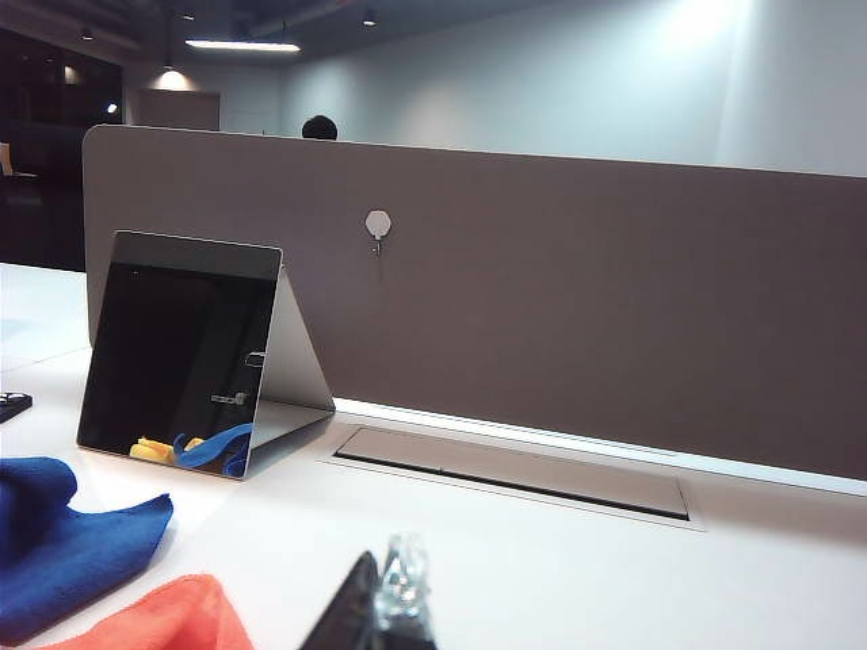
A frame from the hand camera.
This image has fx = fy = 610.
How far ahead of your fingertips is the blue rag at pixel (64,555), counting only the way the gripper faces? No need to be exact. 22 centimetres
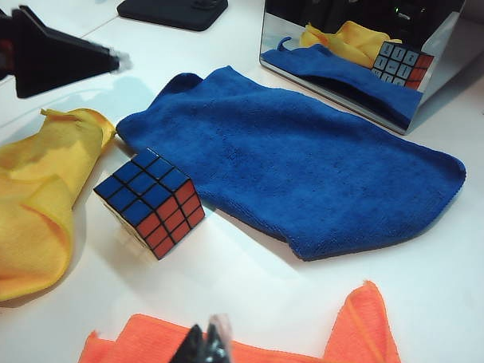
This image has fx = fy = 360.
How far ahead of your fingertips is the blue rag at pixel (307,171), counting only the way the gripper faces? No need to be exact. 23 centimetres
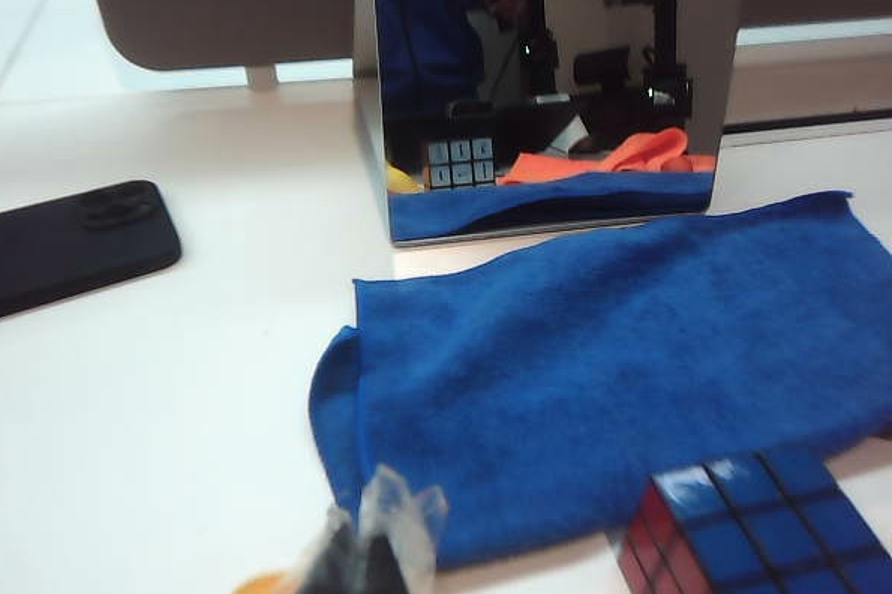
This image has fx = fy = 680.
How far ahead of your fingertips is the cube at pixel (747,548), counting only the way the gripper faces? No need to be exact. 7 centimetres
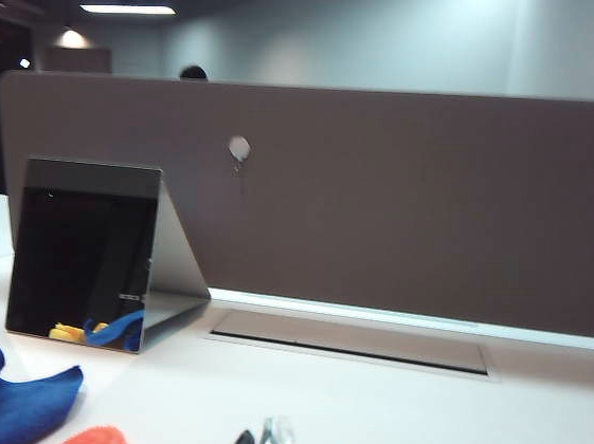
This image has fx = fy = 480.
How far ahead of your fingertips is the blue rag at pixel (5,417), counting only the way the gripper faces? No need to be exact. 22 centimetres
